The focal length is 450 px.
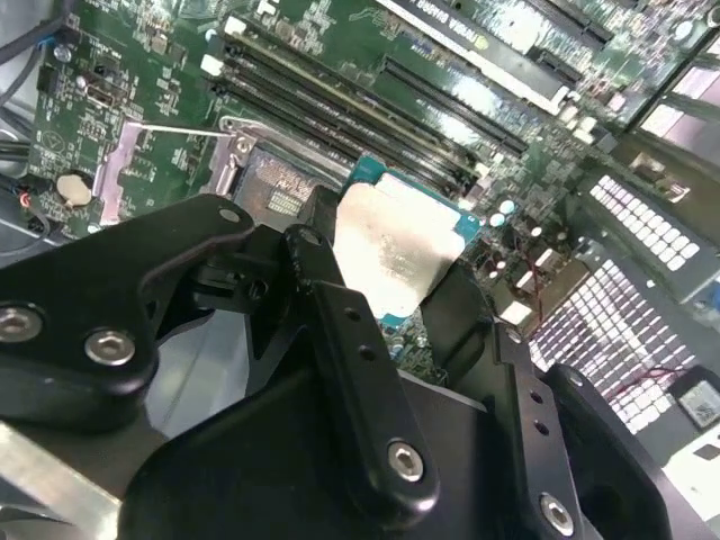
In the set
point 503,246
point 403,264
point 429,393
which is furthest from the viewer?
point 503,246

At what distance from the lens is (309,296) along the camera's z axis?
3.52 inches

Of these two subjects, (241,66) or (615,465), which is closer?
(615,465)

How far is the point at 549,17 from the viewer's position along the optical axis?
212 millimetres

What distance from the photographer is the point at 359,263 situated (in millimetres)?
147

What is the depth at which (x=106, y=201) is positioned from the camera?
210 millimetres

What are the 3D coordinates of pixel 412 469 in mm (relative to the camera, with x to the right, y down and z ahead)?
(8, 28, 62)

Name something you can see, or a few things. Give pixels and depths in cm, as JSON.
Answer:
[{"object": "cpu", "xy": [394, 250], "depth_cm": 14.4}]

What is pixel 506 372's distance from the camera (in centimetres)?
9.9

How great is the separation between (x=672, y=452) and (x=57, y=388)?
182 mm

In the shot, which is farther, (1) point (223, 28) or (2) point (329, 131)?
(2) point (329, 131)

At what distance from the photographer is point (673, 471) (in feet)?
0.50

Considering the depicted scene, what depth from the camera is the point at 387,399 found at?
0.231 ft

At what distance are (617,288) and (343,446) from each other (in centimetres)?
21.0

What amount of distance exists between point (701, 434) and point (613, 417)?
71mm

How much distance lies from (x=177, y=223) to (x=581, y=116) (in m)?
0.17

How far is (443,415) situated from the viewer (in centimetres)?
8.5

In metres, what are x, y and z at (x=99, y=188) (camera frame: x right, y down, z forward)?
(-0.117, -0.036, 0.200)
